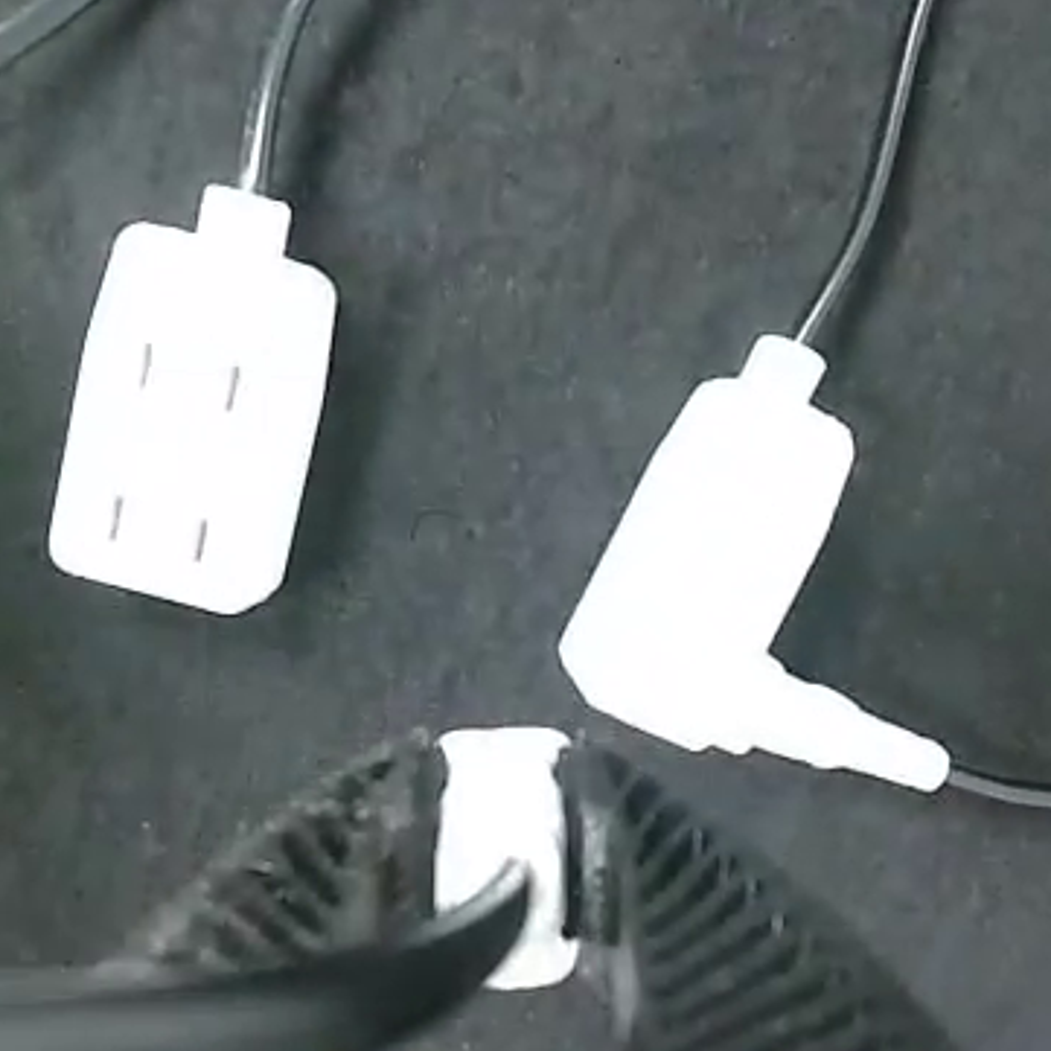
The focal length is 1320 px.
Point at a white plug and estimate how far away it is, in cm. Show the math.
Position in the image: (205, 362)
Endpoints: (157, 594), (242, 192)
Apparent size = √((242 - 157)² + (594 - 192)²) = 411 px
Actual size ≈ 5.5 cm
Distance from the camera = focal length × actual size / apparent size = 1320 × 5.5 / 411 = 17.7 cm
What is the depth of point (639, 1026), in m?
0.095
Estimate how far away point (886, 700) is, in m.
0.206
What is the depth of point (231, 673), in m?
0.203
